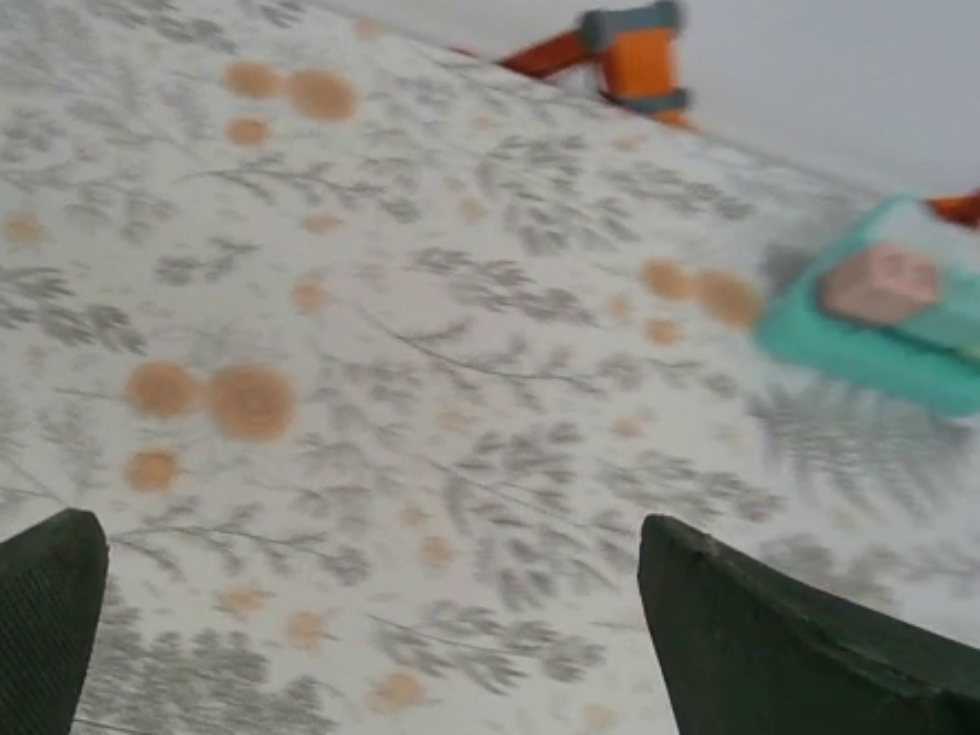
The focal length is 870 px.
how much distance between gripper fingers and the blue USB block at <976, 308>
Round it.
My estimate: 44 cm.
